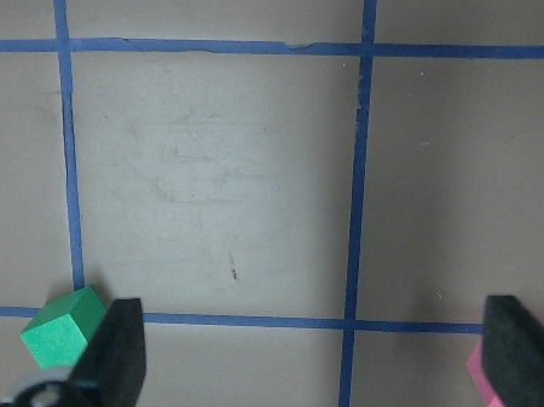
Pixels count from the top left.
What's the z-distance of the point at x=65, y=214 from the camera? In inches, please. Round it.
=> 19 inches
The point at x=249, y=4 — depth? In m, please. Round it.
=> 0.43 meters
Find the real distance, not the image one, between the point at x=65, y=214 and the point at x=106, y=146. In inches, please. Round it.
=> 3 inches
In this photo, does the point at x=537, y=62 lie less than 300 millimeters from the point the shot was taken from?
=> no
